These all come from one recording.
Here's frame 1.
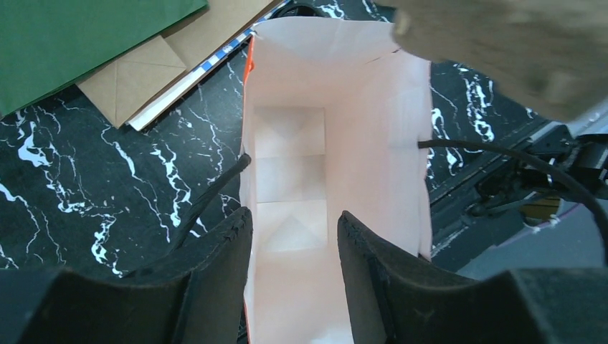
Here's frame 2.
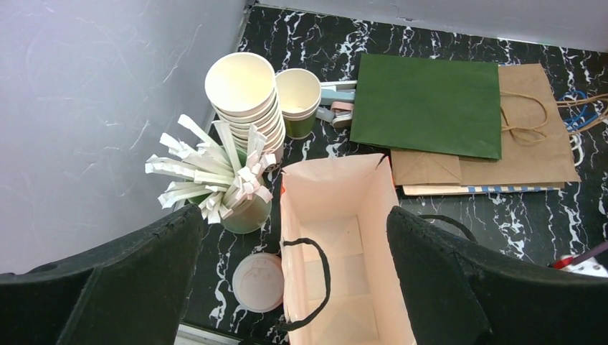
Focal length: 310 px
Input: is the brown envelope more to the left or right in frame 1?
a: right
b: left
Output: b
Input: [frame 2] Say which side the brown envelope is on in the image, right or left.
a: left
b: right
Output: b
